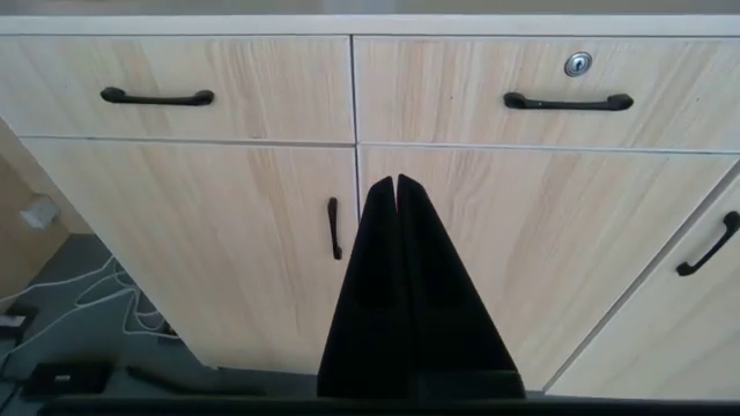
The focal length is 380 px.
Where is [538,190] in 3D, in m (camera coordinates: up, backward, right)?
(0.021, -0.413, 0.187)

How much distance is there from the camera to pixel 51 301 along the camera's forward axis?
3.877 ft

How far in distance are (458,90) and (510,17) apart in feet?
0.220

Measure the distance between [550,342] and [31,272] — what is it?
154.8 cm

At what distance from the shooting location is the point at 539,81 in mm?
314

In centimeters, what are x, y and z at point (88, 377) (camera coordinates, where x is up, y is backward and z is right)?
(-46.8, -104.4, -77.9)

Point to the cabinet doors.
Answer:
(208,254)

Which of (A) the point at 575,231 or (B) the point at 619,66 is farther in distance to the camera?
(A) the point at 575,231

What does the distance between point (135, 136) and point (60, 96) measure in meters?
0.067

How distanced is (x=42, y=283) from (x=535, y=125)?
1531mm

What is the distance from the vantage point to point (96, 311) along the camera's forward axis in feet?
3.798

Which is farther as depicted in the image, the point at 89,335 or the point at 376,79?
the point at 89,335

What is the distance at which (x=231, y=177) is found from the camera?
411 millimetres

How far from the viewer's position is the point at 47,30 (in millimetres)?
297

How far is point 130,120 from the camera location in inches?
14.15

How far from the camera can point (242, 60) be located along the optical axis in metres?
0.307

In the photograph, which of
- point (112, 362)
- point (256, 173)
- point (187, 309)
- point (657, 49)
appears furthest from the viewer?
point (112, 362)

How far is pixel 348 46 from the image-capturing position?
0.969 feet
